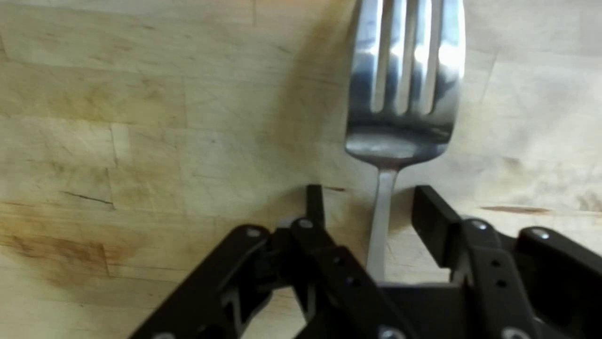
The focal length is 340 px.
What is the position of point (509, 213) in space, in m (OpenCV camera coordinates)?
(0.102, 0.021, 0.171)

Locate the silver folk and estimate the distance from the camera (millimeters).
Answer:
(398, 137), 135 millimeters

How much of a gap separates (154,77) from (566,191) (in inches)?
7.70

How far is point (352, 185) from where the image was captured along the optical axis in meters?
0.167

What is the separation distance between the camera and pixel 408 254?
7.24 inches

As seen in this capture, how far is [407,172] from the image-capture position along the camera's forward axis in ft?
0.533

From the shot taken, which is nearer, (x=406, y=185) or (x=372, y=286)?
(x=372, y=286)

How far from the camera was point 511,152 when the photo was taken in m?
0.156

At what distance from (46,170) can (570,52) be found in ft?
0.782

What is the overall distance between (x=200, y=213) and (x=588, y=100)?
0.599 feet

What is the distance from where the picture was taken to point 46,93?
15.3cm

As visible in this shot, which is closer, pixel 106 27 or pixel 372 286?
pixel 372 286

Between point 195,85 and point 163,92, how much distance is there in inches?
0.59

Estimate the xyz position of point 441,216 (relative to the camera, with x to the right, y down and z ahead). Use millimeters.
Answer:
(53, 18, 133)

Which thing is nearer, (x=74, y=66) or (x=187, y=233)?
(x=74, y=66)

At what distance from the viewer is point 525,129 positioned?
151 millimetres

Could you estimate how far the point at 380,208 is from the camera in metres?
0.166

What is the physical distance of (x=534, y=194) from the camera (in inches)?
6.49
